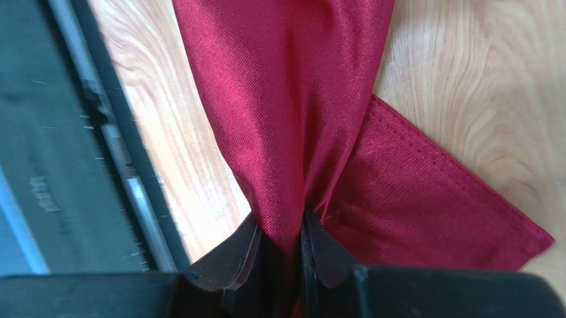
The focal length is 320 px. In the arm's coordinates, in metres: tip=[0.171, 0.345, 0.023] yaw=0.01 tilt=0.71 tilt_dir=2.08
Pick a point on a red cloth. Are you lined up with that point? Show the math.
Red cloth: pixel (323, 151)
Spot straight below the gripper: (287, 208)
Error right in the image ≈ 0.021 m
Error up in the image ≈ 0.032 m
Image right, in the arm's axes = (cos(yaw), sin(yaw)) = (cos(0.01), sin(0.01)) = (1.000, 0.010)
Image up, in the arm's axes = (-sin(yaw), cos(yaw)) = (-0.010, 1.000)
Move = error right × image right + error up × image up = 0.021 × (1.000, 0.010) + 0.032 × (-0.010, 1.000) = (0.021, 0.032) m
Target = tip + move = (0.171, 0.345) + (0.021, 0.032) = (0.192, 0.377) m
Length of the move = √(0.021² + 0.032²) = 0.038 m
Lined up (within 0.02 m)? 0.038 ≥ 0.02, so no
